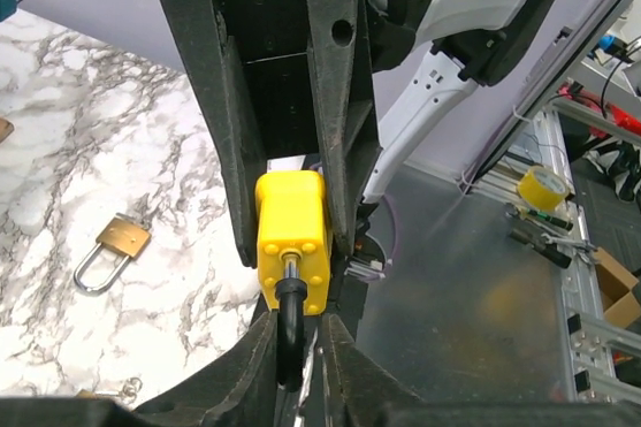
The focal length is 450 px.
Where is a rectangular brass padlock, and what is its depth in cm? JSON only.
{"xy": [122, 236], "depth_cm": 61.3}
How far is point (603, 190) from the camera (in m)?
2.615
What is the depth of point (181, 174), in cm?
71.7
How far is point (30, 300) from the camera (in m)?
0.546
